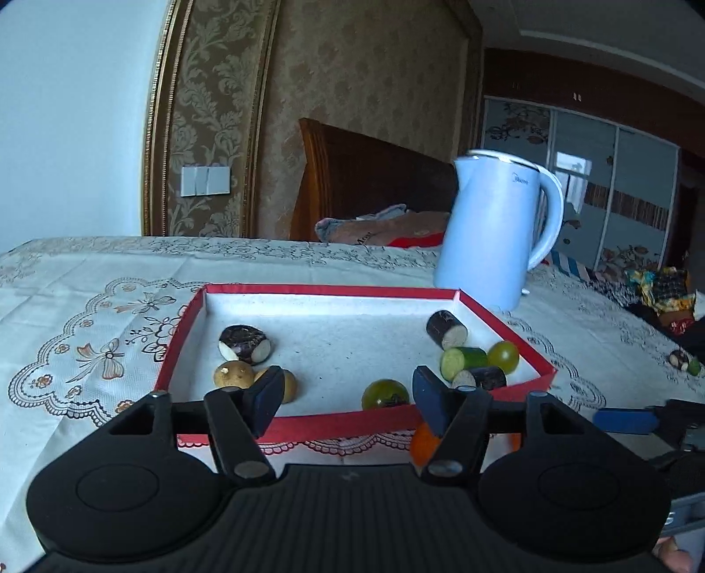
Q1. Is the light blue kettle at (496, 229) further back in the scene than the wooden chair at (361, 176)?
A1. No.

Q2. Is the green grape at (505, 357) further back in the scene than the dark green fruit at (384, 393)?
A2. Yes.

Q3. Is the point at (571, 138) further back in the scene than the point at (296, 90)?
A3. Yes.

